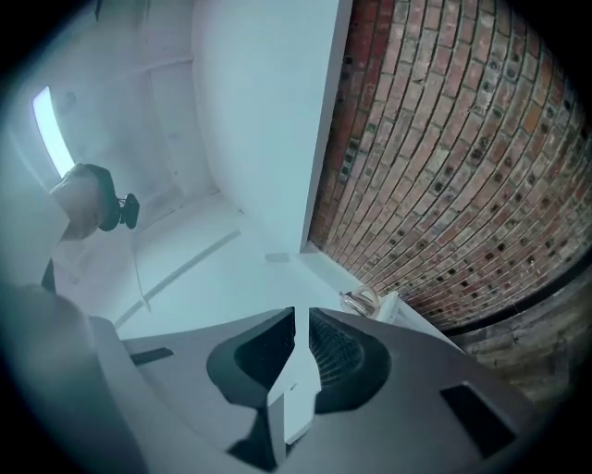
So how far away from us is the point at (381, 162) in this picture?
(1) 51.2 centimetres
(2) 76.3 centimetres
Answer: 1
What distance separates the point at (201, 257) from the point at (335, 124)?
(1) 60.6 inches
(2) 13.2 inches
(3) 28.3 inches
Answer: 1
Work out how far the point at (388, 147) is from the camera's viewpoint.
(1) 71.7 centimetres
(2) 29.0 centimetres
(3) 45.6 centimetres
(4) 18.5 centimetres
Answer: 3
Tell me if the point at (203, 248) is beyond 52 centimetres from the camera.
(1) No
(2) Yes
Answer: 2
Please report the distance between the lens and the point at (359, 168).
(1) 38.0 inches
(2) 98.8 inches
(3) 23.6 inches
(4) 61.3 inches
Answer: 3
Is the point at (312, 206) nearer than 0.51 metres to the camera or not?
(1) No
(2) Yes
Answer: 1
